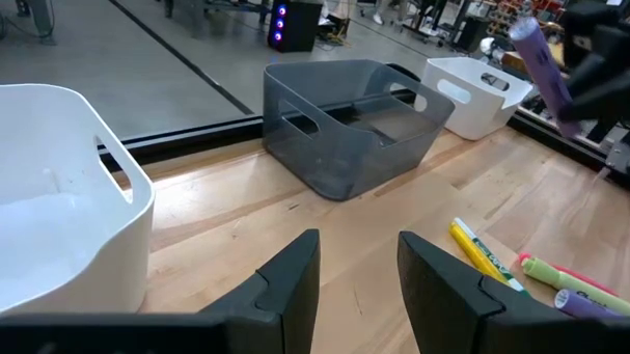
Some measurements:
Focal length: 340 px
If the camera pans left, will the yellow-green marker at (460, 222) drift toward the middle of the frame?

no

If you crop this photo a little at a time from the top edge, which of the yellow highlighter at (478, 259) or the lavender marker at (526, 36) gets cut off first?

the lavender marker

